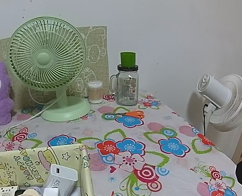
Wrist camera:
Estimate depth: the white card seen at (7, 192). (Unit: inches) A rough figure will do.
That's 11 in.
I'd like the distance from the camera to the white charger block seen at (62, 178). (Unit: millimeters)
Depth: 268 mm.
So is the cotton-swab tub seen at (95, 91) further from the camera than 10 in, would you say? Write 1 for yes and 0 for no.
1
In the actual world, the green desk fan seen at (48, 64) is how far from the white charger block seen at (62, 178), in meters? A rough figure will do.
It comes to 0.31 m.
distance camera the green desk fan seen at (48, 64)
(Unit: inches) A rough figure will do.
I'd say 19 in.
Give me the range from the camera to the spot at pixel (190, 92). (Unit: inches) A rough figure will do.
Roughly 38 in.
